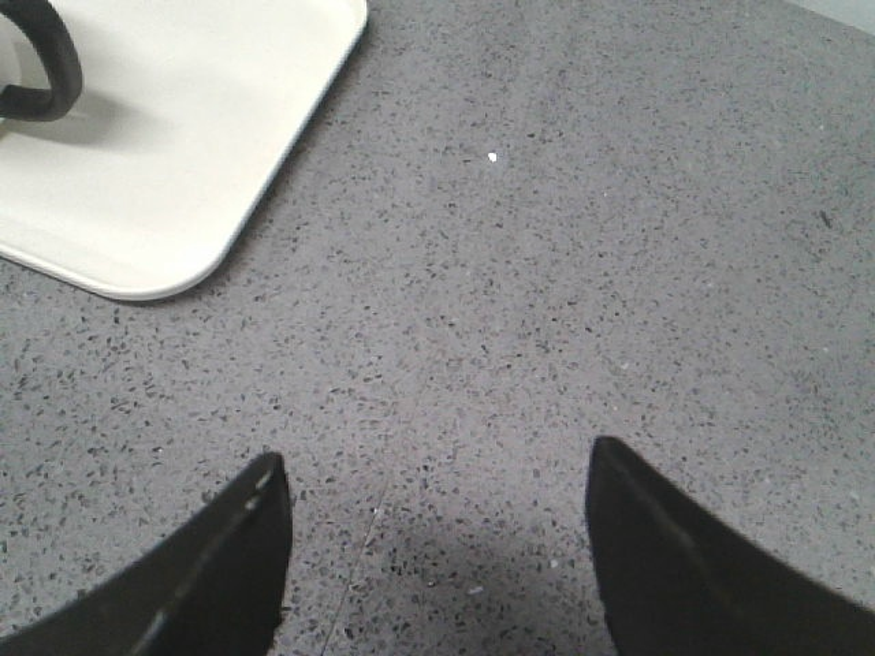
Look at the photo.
| end-effector offset to the black handle located at (22, 103) | 6.7 inches to the left, 2.1 inches up, 7.4 inches forward. |
